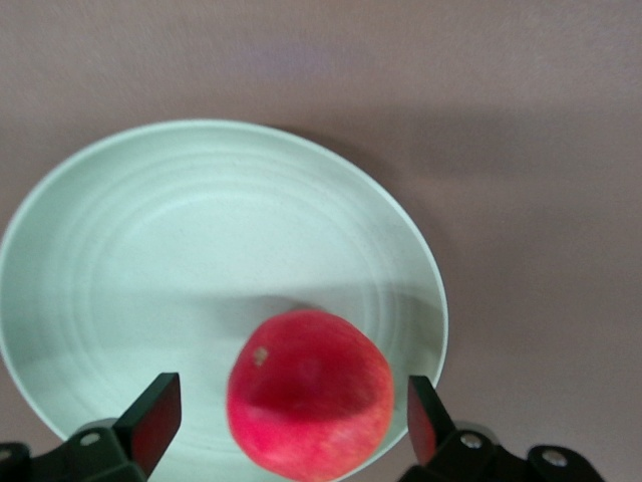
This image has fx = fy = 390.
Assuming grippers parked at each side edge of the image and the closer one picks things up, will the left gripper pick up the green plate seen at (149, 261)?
Yes

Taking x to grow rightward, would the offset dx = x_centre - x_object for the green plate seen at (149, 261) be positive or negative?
Positive

